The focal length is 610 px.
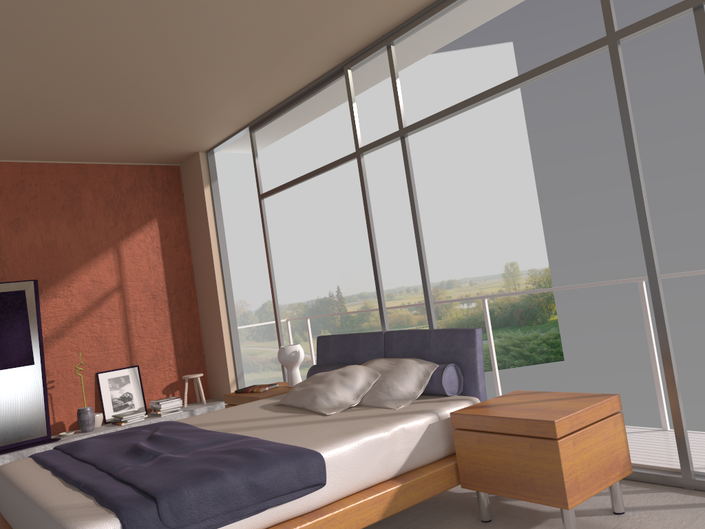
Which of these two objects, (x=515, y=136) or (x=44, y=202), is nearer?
(x=44, y=202)

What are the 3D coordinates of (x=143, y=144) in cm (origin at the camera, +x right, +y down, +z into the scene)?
(-223, -128, 652)

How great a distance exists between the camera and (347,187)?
79.0 ft

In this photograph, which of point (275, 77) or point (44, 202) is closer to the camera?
point (275, 77)

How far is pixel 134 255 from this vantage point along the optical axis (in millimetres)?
7048

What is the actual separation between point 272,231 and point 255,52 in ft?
64.4

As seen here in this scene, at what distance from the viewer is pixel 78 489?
105 inches

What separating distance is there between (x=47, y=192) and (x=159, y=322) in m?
1.86

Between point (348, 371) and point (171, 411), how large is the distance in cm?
343

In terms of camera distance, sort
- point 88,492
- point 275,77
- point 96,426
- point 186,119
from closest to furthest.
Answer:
1. point 88,492
2. point 275,77
3. point 186,119
4. point 96,426

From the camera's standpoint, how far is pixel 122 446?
10.9 feet

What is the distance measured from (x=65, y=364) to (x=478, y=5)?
531 centimetres

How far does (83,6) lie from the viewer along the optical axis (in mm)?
3621

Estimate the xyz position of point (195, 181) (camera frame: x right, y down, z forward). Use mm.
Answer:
(-1862, -982, 7227)

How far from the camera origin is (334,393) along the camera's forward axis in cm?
372

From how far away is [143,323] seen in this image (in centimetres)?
701

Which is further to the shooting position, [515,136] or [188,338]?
[515,136]

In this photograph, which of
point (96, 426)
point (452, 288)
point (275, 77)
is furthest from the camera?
point (452, 288)

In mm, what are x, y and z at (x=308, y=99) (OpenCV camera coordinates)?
(-408, -1514, 5605)

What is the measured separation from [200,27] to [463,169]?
20.7 meters

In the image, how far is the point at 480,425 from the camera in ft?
9.85

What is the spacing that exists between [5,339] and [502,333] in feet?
66.1

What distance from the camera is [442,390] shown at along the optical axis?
11.7 feet
